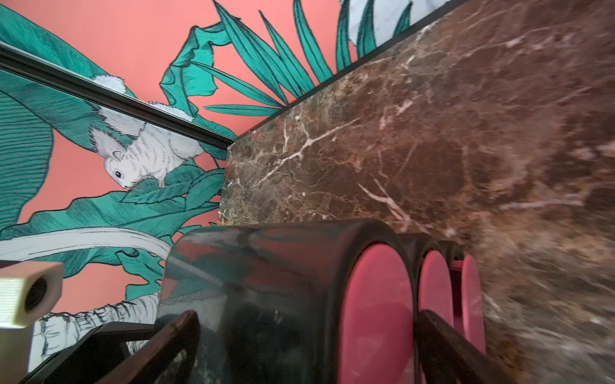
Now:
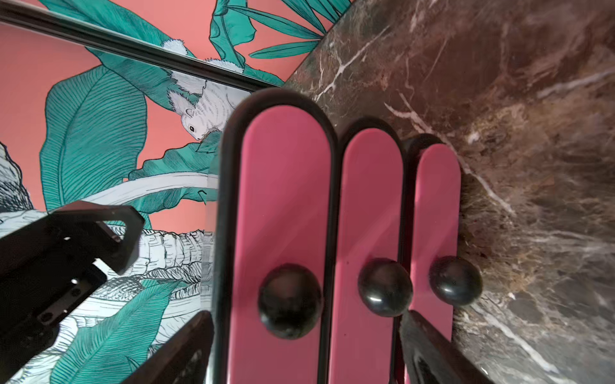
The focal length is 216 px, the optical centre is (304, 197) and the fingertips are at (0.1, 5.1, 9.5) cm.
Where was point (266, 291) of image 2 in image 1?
out of view
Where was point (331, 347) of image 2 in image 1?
out of view
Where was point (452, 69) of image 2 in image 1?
[423, 169]
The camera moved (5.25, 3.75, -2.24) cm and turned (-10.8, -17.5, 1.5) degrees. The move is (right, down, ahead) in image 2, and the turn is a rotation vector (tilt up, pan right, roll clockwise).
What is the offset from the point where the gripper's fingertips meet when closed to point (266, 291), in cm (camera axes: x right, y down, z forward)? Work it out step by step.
Match in image 1: out of view, so can't triangulate
Estimated depth ~ 10.0 cm
Right of the camera ~ -1.8 cm
Down from the camera ~ 4.1 cm
Offset = (right, down, depth) - fingertips = (-1.8, 4.1, 10.0) - (0.1, 5.1, 9.5) = (-1.9, -1.0, 0.5) cm
Between the fingers? maybe
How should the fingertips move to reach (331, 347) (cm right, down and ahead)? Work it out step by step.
Match in image 1: out of view, so can't triangulate
Estimated depth ~ 12.5 cm
Right of the camera ~ 1.5 cm
Down from the camera ~ 8.1 cm
Offset = (right, down, depth) - fingertips = (1.5, 8.1, 12.5) - (0.1, 5.1, 9.5) = (1.4, 3.0, 3.0) cm
Between the fingers? no
